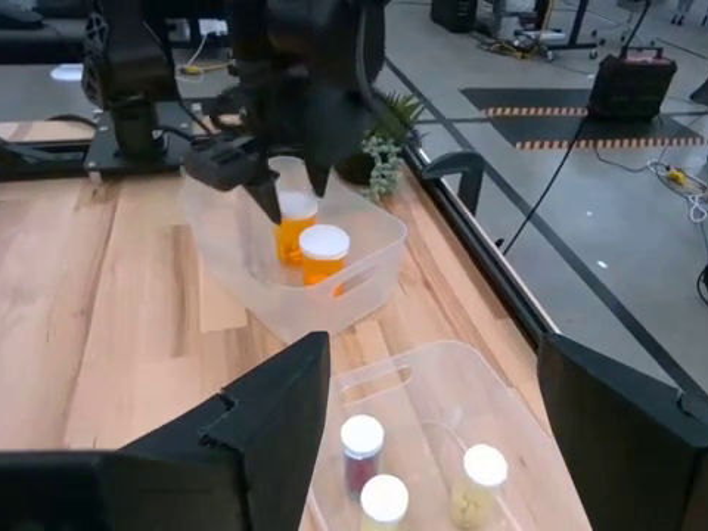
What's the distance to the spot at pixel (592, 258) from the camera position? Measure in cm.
I'd estimate 194.2 centimetres.
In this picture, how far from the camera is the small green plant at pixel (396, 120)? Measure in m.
About 0.596 metres.
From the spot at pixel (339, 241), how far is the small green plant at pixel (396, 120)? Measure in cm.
About 23.5 centimetres, straight-line.
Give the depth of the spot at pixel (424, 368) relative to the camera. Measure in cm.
About 41.8 centimetres.
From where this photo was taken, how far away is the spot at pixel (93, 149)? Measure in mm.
Around 650 millimetres.
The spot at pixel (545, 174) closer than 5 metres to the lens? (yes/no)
Yes.
